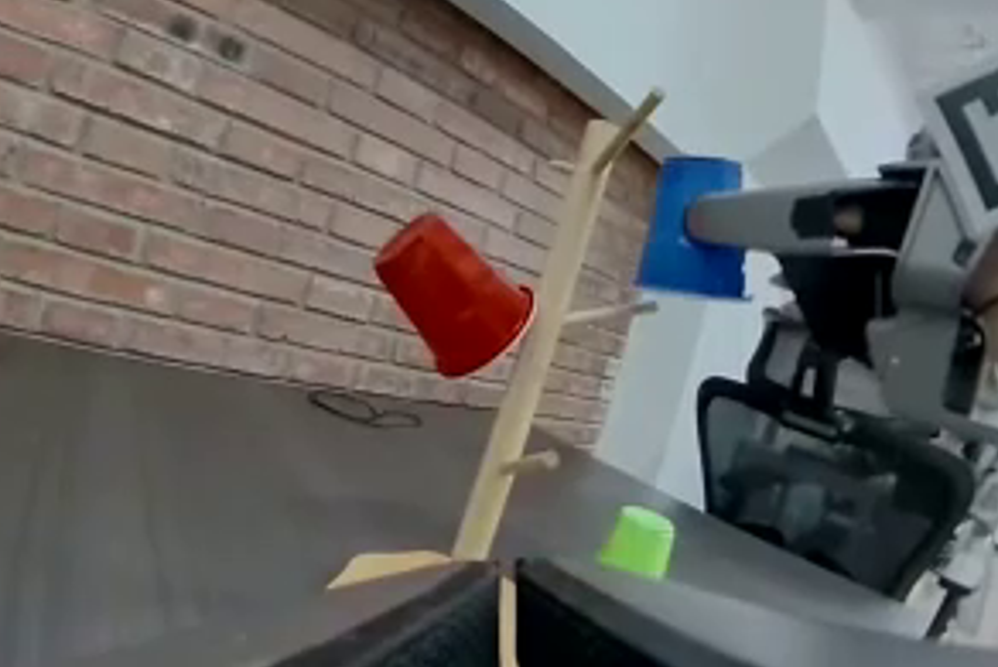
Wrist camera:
Side to side, the width of the red cup at <449, 295> is about 4.9 cm.
The physical length of the red cup at <449, 295> comes to roughly 8.3 cm.
As the crow flies, the red cup at <449, 295> to the green cup at <640, 545> is 27.7 cm.
